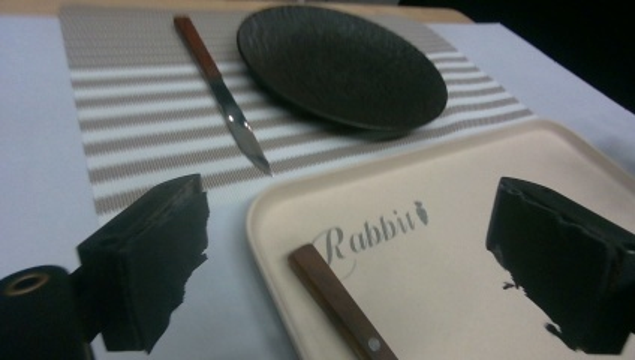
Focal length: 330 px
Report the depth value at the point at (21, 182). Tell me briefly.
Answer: Close to 177mm.
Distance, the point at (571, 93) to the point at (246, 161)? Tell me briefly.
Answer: approx 492mm
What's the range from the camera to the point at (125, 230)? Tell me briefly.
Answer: Approximately 65mm.
